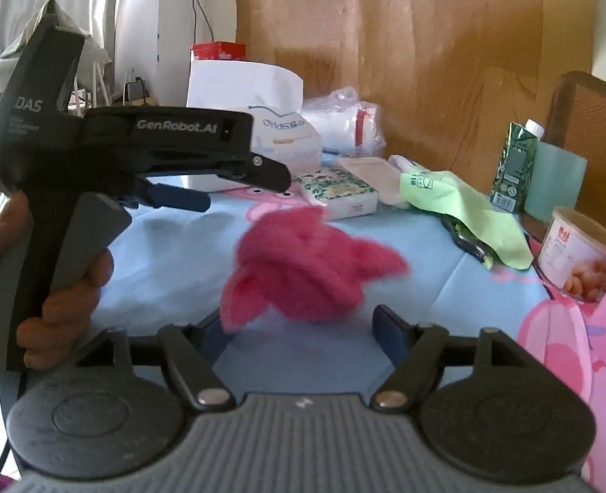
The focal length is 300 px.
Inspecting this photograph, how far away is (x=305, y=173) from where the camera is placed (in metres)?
0.30

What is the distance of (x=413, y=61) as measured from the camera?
0.40m

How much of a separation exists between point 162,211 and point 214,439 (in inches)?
9.97

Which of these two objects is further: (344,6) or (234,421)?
(344,6)

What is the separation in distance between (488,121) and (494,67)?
0.09 metres

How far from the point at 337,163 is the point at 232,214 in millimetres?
148

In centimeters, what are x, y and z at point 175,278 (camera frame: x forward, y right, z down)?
(18.4, -8.3, 2.1)

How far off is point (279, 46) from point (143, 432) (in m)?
0.69

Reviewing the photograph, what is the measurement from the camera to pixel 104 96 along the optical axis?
60.0 cm

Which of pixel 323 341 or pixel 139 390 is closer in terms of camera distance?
pixel 139 390

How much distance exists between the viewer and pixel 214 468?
3.8 cm

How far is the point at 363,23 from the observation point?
41.8 centimetres

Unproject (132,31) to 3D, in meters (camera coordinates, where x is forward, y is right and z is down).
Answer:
(0.624, -0.518, -0.649)

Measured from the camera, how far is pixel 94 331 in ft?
0.46

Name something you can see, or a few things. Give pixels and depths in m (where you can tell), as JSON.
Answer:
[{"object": "fluffy pink cloth", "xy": [306, 267]}, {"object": "blue cartoon blanket", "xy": [169, 263], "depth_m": 0.197}]

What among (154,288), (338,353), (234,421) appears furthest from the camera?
(154,288)

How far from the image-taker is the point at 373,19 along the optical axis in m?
0.40

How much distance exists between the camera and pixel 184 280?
184mm
